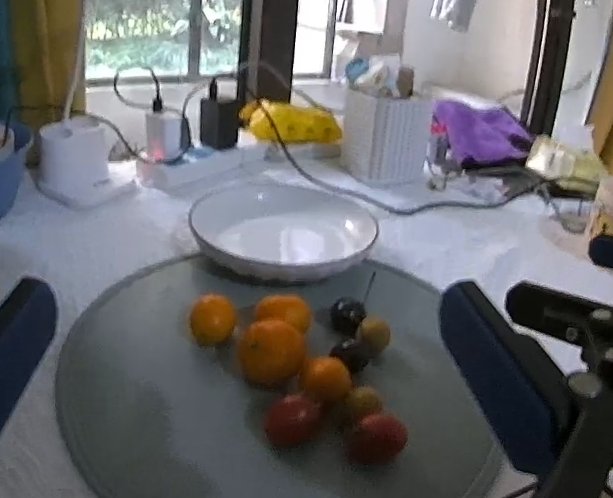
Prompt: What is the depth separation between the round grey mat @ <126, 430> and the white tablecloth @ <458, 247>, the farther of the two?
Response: 23.5 centimeters.

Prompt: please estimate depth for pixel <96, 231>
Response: 42.5 centimeters.

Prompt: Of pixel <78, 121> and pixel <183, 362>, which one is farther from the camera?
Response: Pixel <78, 121>.

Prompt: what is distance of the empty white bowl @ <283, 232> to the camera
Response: 46.4 centimeters.

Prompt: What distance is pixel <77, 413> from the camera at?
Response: 24.3 centimeters.

